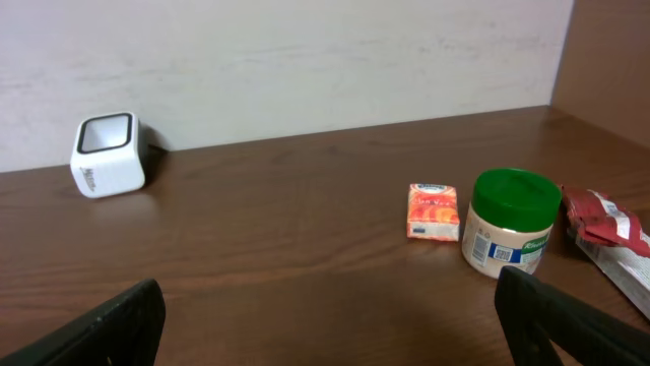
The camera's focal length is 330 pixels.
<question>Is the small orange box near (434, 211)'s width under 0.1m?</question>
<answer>Yep.</answer>
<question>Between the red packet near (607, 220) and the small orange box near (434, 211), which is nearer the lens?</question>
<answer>red packet</answer>
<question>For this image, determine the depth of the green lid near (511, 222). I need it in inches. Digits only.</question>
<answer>10.5</answer>
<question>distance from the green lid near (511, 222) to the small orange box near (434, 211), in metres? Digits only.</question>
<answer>0.087</answer>
